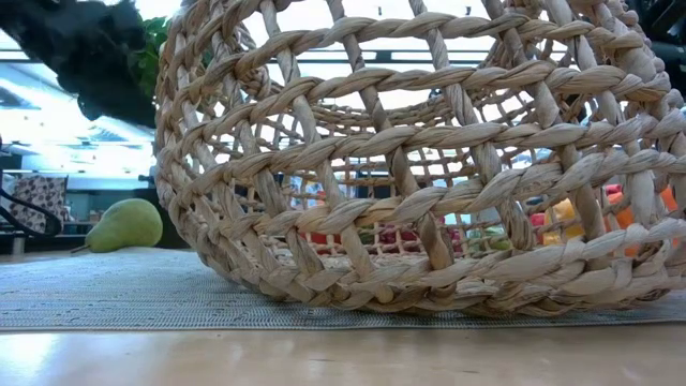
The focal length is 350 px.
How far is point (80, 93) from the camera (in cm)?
40.3
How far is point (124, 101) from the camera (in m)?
0.374
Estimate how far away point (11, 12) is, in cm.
34.3
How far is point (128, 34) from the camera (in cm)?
40.6
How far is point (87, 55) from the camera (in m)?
0.344
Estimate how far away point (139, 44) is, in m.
0.434
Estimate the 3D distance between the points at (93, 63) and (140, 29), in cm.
8.8
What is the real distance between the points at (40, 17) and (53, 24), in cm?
8.2
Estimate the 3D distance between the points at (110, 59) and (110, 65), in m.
0.011
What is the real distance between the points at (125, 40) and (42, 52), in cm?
8.4
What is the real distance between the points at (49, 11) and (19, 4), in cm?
2.3
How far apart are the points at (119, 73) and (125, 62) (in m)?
0.014
